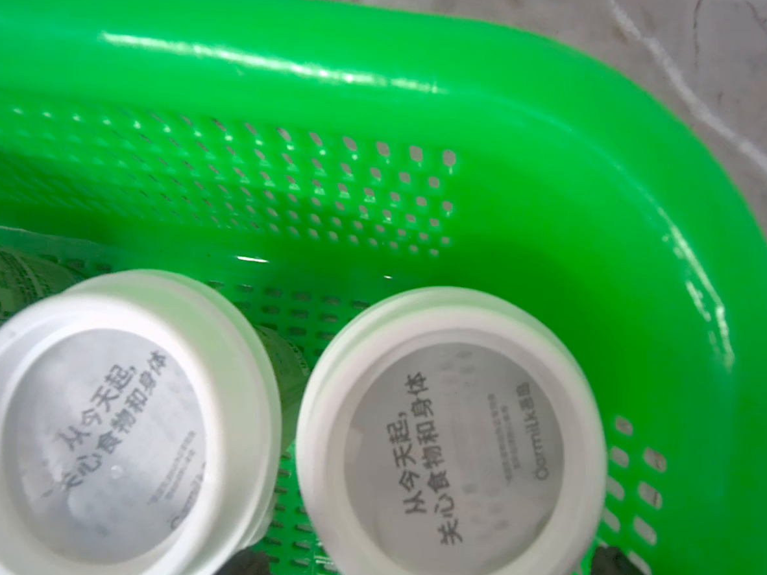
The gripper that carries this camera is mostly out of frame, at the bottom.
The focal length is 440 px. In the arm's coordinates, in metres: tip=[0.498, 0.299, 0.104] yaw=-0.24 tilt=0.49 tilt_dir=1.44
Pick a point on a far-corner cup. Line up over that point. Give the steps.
Far-corner cup: pixel (451, 461)
Where the gripper would land: (433, 567)
Gap right in the picture: about 0.004 m
Gap up in the picture: about 0.023 m
Picture right, in the arm's axes = (cos(yaw), sin(yaw)) = (cos(-0.24), sin(-0.24)) = (0.971, -0.238)
Picture up, in the arm's axes = (-sin(yaw), cos(yaw)) = (0.238, 0.971)
Move = gap right * picture right + gap up * picture up = 0.004 * (0.971, -0.238) + 0.023 * (0.238, 0.971) = (0.009, 0.021) m
Target = tip + move = (0.498, 0.299) + (0.009, 0.021) = (0.507, 0.320) m
Distance to move = sqrt(0.009^2 + 0.021^2) = 0.023 m
Lined up before the move (within 0.02 m)? 0.023 >= 0.02, so no
